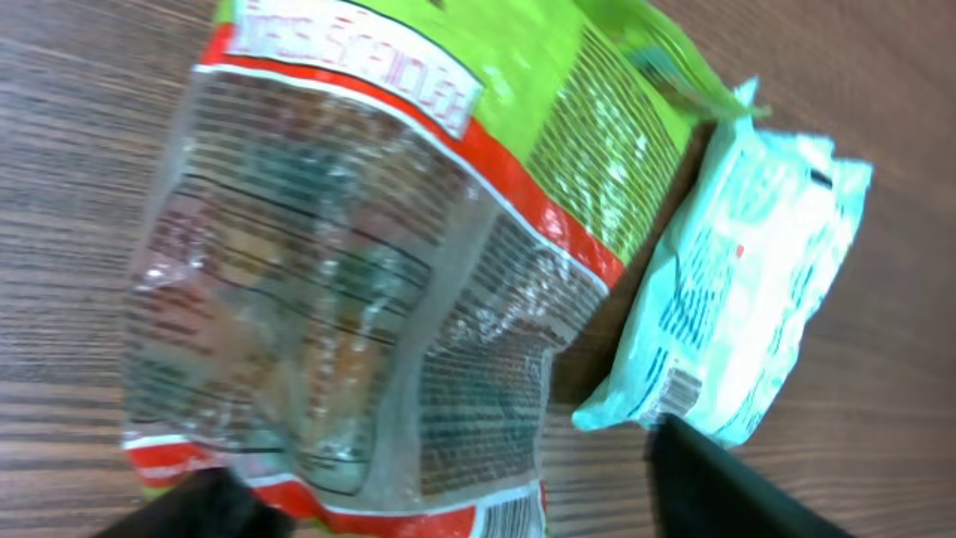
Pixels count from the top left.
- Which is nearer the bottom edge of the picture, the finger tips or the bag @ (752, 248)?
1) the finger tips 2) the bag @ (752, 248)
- 1)
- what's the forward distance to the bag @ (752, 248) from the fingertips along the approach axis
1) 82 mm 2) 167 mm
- 1)
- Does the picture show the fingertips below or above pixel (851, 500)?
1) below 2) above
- 2)
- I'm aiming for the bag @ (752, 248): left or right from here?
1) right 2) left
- 1)
